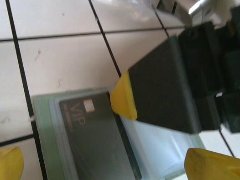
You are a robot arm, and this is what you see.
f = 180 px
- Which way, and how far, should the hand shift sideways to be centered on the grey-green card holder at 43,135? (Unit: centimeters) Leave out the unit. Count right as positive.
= -5.1
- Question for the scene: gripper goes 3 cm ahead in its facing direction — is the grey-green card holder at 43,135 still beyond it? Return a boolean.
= True
